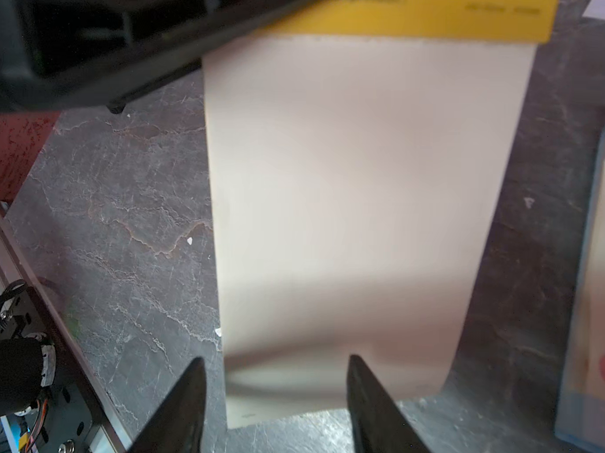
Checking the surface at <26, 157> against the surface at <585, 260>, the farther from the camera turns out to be the surface at <26, 157>.
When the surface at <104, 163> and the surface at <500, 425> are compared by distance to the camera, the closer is the surface at <500, 425>.
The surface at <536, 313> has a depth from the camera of 7 inches.
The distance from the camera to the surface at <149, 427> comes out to 3 inches.
